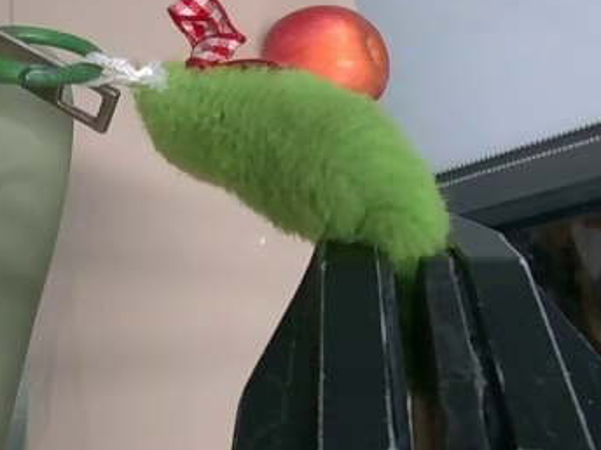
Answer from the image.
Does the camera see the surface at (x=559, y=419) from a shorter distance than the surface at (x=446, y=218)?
Yes

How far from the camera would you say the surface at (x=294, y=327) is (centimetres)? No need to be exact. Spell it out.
Seven centimetres

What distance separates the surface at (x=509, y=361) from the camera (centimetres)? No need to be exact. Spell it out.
Seven centimetres

